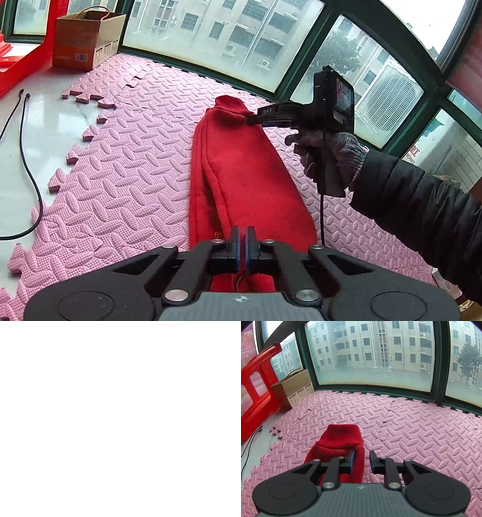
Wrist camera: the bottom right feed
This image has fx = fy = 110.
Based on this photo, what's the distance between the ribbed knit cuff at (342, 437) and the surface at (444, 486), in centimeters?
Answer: 15.9 cm
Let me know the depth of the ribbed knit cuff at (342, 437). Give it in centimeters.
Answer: 18.0 cm
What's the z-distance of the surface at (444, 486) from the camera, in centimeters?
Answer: 4.3 cm
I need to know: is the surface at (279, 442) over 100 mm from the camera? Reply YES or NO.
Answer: YES
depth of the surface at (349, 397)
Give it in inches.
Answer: 15.8 in
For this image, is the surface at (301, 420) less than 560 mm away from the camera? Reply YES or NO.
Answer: YES
